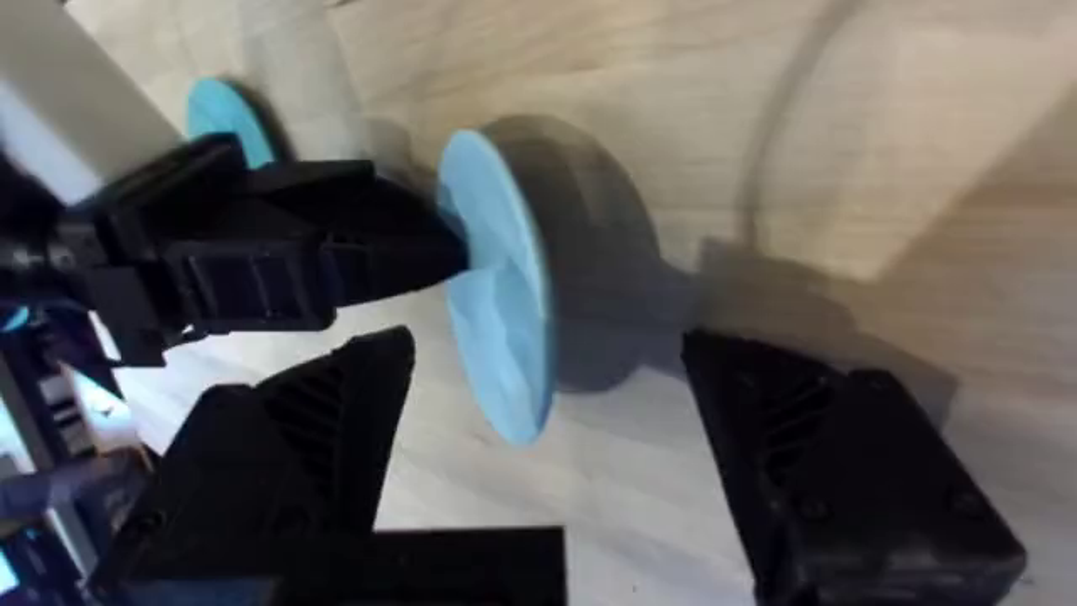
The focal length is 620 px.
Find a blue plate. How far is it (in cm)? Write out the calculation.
Location: (498, 293)
Opposite edges: (483, 138), (515, 442)
Size in pixels = √((515 − 483)² + (442 − 138)²) = 306 px
Actual size ≈ 10.8 cm
Distance from the camera = focal length × actual size ÷ size in pixels = 620 × 10.8 ÷ 306 = 21.9 cm
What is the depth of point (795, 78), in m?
0.158
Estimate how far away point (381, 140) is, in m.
0.282
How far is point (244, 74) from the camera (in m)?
0.343
